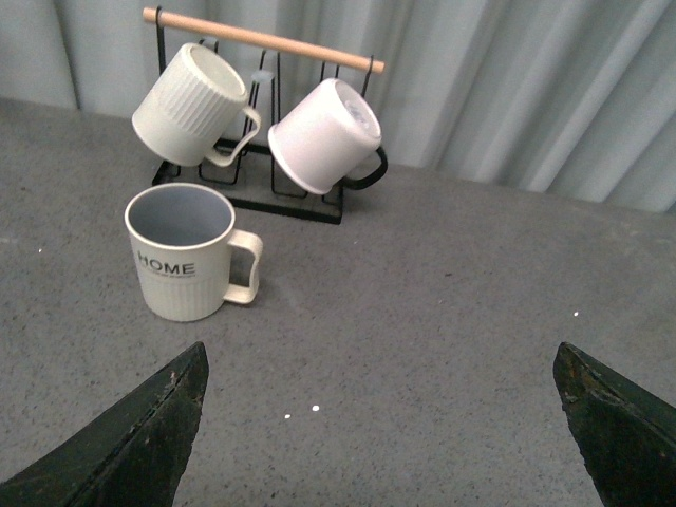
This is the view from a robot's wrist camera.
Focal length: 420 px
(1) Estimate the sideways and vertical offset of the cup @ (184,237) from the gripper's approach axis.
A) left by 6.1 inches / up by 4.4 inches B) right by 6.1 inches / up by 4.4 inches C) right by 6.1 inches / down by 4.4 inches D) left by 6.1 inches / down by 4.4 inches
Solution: D) left by 6.1 inches / down by 4.4 inches
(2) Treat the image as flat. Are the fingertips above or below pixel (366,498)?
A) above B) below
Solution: A) above
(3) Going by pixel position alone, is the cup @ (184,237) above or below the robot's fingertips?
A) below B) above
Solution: B) above
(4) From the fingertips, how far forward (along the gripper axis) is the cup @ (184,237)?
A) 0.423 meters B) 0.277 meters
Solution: B) 0.277 meters
